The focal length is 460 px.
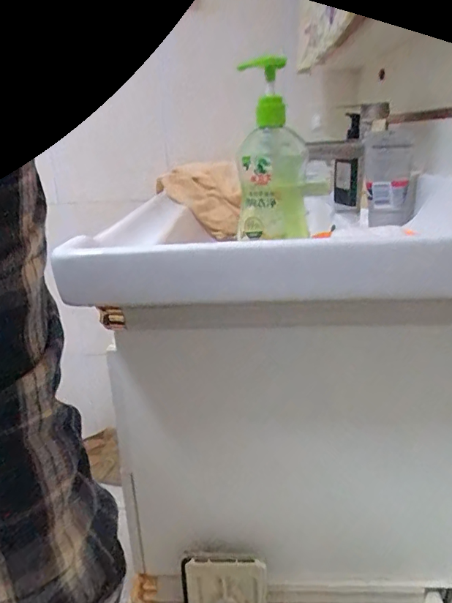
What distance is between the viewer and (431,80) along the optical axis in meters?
0.75

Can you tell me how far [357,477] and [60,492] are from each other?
18.43 inches

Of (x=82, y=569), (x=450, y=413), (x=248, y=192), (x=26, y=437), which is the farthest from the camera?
(x=450, y=413)

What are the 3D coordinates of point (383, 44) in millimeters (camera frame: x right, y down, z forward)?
(308, -502, 894)

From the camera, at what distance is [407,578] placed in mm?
621

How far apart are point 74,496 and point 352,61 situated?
1.03 m

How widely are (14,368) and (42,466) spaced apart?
0.06m

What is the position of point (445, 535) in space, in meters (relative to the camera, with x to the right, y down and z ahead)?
(0.290, 0.308, 0.603)

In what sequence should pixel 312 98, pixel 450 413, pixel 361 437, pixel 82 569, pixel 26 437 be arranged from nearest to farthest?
pixel 26 437, pixel 82 569, pixel 450 413, pixel 361 437, pixel 312 98

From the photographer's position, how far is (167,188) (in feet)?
3.16

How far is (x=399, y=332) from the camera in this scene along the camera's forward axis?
1.812 feet

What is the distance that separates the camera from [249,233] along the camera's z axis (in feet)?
1.62

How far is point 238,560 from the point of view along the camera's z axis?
0.59m

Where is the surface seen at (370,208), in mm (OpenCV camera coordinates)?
(207, -133, 657)

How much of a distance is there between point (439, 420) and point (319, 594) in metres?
0.30

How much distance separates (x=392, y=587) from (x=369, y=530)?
87mm

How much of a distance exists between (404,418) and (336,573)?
0.24 m

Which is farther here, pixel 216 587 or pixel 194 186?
pixel 194 186

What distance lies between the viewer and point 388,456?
23.46 inches

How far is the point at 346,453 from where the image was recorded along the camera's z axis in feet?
2.00

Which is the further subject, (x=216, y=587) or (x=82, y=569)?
(x=216, y=587)

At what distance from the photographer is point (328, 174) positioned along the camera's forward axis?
101.6cm

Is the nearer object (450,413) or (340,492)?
(450,413)
